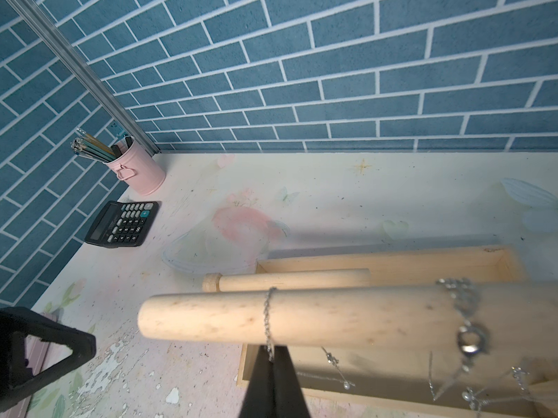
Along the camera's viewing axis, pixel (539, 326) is 6.2 cm out.
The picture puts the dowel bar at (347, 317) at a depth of 7.6 cm.
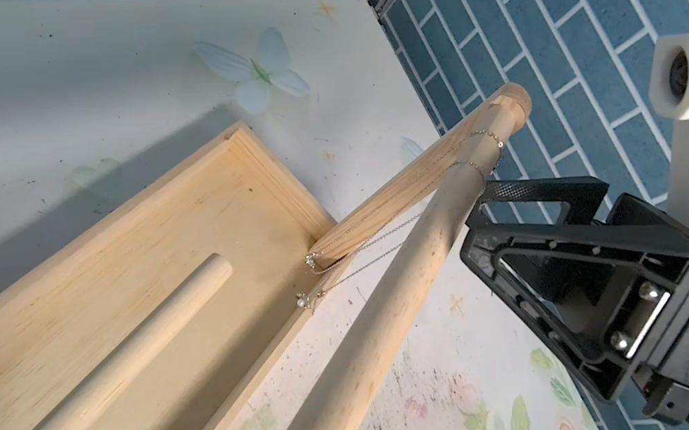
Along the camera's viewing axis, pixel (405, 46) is 67.6 cm out.
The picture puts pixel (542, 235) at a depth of 17.4 cm.
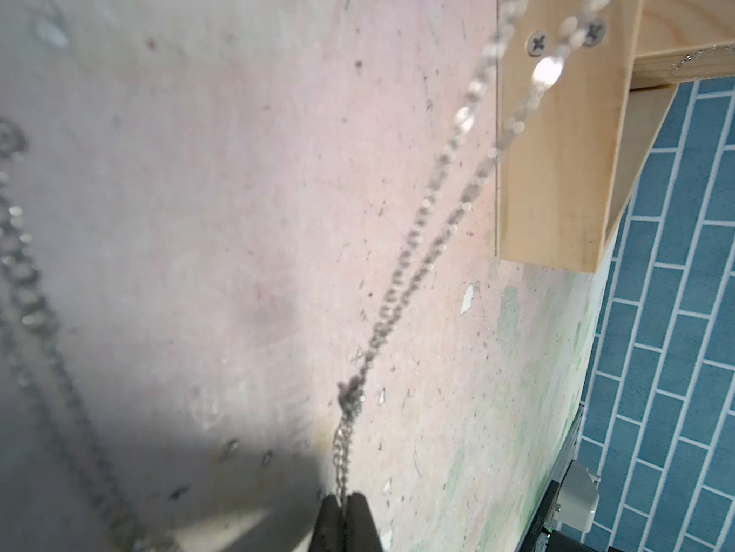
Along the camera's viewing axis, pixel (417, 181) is 10.6 cm out.
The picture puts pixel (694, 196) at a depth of 55.4 cm.
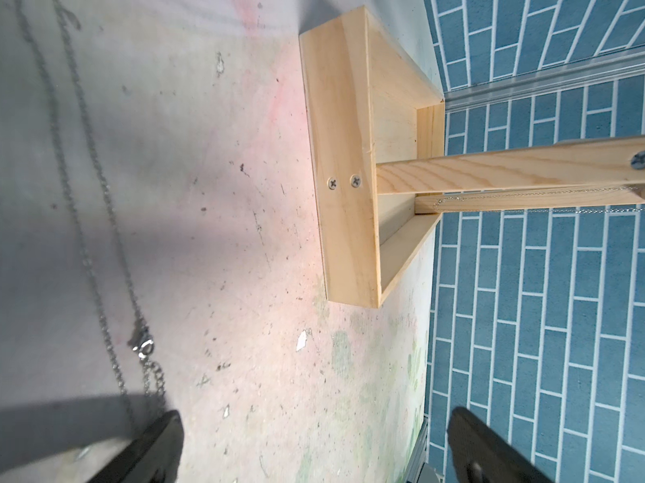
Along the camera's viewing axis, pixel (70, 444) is 6.8 cm out.
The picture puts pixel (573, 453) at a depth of 53.1 cm.
